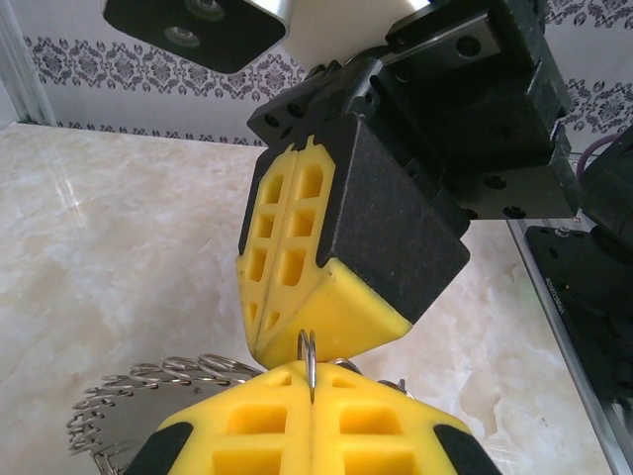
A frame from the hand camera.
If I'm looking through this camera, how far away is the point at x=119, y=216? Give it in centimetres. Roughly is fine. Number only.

42

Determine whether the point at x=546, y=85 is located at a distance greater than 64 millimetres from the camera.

Yes.

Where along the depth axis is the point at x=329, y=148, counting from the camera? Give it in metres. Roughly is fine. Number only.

0.10

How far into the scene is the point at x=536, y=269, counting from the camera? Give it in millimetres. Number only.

381

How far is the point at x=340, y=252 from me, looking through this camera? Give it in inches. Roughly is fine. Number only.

4

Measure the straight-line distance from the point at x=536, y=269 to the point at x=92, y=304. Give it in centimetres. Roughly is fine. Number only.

41

